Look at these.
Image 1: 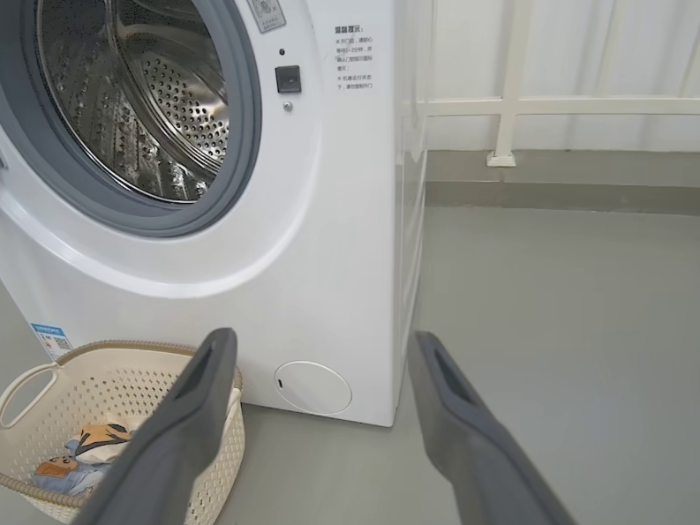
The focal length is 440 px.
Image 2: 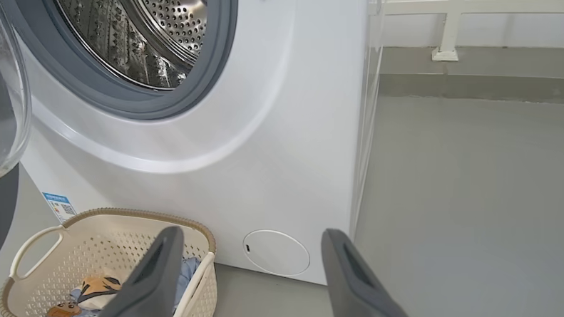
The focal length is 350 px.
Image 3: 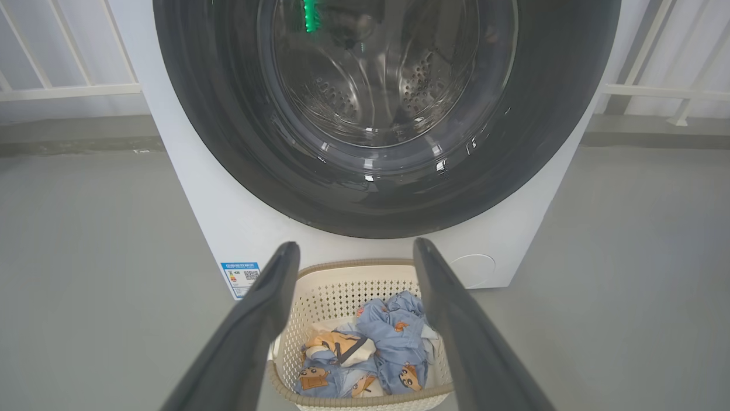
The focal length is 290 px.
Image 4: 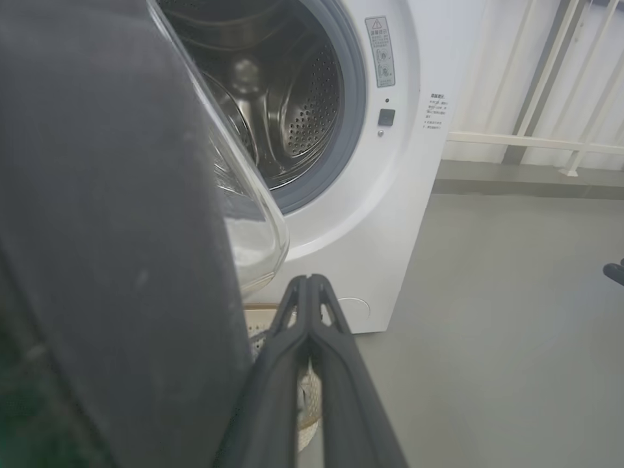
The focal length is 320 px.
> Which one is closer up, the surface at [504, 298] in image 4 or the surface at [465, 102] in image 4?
surface at [504, 298] in image 4
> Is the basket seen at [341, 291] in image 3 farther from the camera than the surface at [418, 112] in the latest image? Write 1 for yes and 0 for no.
1
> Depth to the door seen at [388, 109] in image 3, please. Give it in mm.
413
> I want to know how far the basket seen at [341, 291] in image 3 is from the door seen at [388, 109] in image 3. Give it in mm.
334
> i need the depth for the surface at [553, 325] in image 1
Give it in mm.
761
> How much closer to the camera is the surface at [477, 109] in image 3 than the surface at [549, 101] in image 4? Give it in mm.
886
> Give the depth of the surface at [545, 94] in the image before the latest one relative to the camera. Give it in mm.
331
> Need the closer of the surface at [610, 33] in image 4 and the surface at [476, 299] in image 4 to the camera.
surface at [476, 299] in image 4
